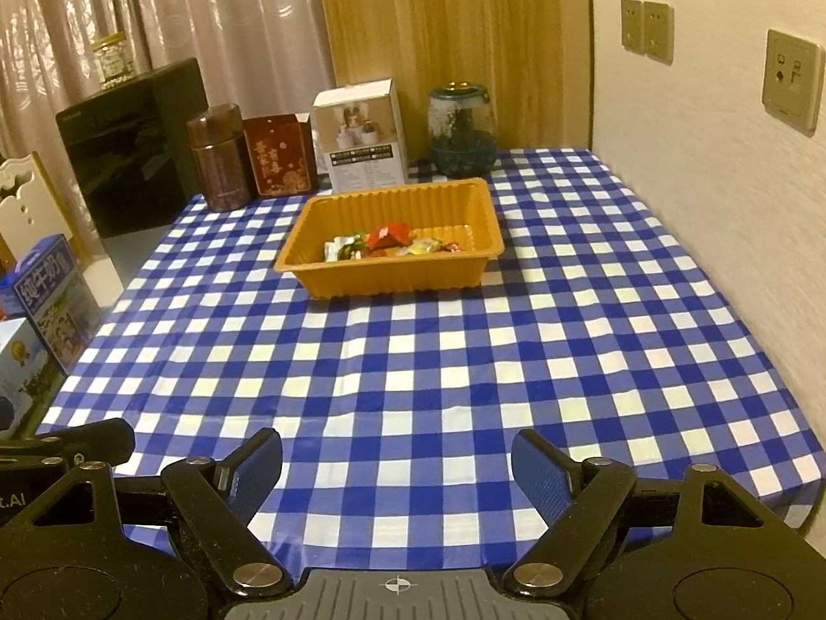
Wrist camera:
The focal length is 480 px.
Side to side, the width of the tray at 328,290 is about 0.275 m.
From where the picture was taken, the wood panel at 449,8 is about 0.746 m away.
